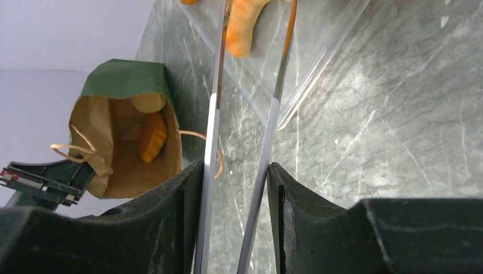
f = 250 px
If the gripper wants to steer clear of the bag at <107, 121>, which way should it move laterally?
A. left B. right
-> B. right
Could you check if the bag at <107, 121> is to the left or right of the tweezers at <249, 237> in this image?
A. right B. left
-> B. left
With respect to the picture, does the tweezers at <249, 237> head down or up to reach the bag at <107, 121>?
A. up B. down
-> A. up
If the tweezers at <249, 237> were pushed to the bag at <107, 121>, would it move closer to the viewer or farther from the viewer?
A. closer B. farther
-> B. farther
